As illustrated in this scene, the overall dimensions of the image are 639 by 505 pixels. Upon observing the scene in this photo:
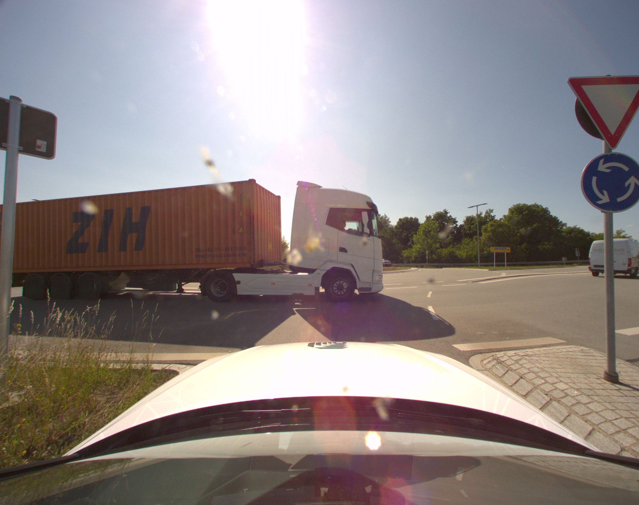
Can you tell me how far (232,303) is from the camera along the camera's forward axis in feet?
25.4

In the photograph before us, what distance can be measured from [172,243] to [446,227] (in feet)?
217

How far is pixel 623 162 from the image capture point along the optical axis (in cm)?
245

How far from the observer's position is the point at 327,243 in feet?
25.2

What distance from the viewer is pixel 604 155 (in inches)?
96.8

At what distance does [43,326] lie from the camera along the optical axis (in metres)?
5.48

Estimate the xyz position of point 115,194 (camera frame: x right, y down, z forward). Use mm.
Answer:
(-7848, -2100, 8981)

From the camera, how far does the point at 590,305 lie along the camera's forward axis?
21.4ft

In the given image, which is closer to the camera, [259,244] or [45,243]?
[259,244]

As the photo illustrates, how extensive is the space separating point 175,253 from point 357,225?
21.2 ft

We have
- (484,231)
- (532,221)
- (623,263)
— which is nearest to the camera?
(623,263)

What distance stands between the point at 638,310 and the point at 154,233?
14.4 m

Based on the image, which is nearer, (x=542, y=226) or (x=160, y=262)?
(x=160, y=262)

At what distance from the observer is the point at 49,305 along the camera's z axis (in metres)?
8.30

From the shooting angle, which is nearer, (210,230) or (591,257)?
(210,230)

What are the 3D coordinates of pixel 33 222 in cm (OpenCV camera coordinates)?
(-1195, -116, 984)

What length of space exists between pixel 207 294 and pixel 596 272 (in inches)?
1024

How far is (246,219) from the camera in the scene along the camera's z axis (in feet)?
26.9

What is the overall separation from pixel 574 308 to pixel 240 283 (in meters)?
9.46

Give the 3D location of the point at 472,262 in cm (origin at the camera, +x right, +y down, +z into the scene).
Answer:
(2570, 193, 4125)

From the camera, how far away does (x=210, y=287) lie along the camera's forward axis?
27.1 ft

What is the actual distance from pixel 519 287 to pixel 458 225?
56.0 m

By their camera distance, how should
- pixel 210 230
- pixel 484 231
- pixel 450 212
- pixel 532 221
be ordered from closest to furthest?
pixel 210 230 < pixel 484 231 < pixel 532 221 < pixel 450 212
